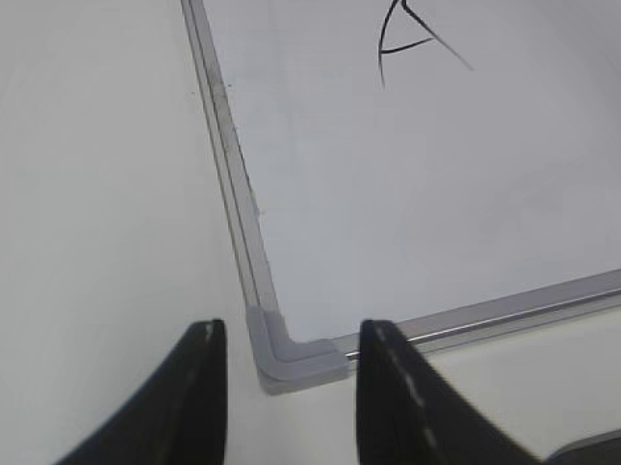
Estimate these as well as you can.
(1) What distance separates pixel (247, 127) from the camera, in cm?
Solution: 45.8 centimetres.
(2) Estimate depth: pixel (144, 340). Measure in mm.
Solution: 375 millimetres.
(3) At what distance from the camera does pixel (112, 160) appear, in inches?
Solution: 17.9 inches.
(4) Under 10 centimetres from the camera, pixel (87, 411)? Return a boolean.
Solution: False
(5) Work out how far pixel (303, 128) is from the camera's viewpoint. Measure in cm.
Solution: 45.4 centimetres.
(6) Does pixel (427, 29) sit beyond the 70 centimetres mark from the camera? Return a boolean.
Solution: False
